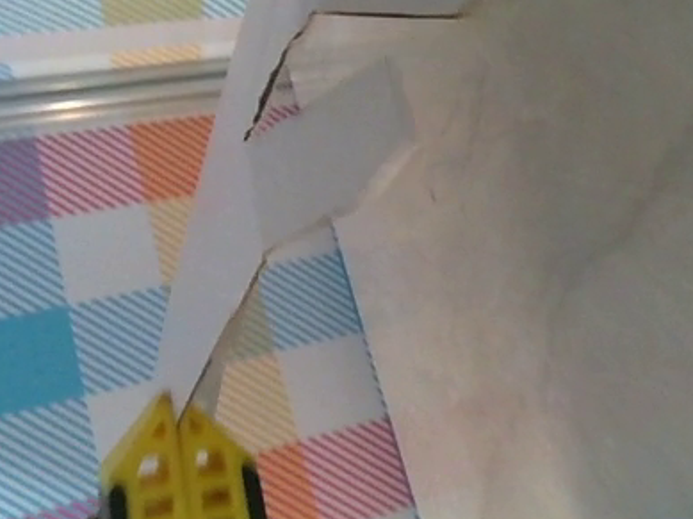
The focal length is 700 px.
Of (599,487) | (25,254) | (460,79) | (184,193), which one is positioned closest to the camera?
(599,487)

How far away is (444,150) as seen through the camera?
1.358 feet

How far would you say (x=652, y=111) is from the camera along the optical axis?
0.248 meters

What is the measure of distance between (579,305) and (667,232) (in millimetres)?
69

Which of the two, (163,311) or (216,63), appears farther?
(216,63)

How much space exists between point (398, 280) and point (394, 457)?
0.712 feet

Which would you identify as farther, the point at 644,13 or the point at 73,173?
the point at 73,173

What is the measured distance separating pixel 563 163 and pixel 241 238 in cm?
19.6

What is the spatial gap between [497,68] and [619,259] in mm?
117

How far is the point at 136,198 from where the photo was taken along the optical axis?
2.290 feet

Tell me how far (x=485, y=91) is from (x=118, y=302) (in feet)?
1.418

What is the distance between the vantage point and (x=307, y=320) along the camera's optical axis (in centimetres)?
69.0

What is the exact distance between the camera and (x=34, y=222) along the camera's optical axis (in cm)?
67.0

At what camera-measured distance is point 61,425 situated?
61.2 cm

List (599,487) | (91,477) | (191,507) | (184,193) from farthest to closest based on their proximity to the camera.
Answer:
1. (184,193)
2. (91,477)
3. (599,487)
4. (191,507)

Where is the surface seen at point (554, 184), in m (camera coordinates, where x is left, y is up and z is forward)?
(-0.094, 0.033, 0.314)

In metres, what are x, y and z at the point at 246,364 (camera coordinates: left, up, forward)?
(0.094, -0.100, 0.662)

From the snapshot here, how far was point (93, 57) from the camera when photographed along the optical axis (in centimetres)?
68.3

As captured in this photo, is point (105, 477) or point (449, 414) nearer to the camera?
point (105, 477)

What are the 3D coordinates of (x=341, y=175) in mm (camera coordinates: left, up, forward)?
(1, 14, 124)

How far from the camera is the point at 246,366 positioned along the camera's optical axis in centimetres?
66.2

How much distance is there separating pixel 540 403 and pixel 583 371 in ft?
0.164

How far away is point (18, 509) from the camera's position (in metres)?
0.582
